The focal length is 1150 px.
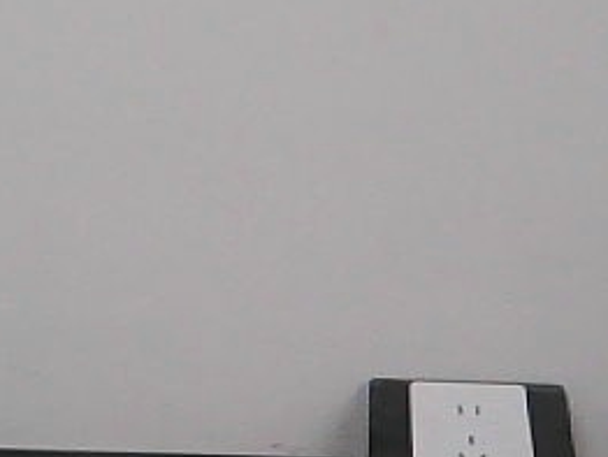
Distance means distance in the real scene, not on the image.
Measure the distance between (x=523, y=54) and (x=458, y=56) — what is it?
0.046 m

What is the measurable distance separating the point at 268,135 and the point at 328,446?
25.1 cm

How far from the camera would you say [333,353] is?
88.9 centimetres

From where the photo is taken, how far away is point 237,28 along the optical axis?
820 millimetres

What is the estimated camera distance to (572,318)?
87.3cm

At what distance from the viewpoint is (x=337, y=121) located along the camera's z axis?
0.836 metres

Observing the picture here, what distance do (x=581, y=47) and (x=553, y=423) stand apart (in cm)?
27.0

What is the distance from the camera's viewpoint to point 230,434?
913mm

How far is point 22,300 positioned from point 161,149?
163 mm

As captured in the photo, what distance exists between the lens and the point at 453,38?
0.816m

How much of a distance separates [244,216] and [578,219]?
24.5cm

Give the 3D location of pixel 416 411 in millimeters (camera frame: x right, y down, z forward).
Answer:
(81, 132, 847)

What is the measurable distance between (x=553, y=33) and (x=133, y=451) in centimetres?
45.3

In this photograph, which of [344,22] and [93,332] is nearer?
[344,22]

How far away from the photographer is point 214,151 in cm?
84.6

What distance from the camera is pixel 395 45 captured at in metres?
0.819

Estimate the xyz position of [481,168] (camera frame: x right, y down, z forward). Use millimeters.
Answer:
(130, -44, 842)

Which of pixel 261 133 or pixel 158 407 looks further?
pixel 158 407

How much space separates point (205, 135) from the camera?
0.842 metres

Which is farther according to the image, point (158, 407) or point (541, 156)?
point (158, 407)

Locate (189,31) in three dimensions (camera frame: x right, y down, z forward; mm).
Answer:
(-82, -142, 822)
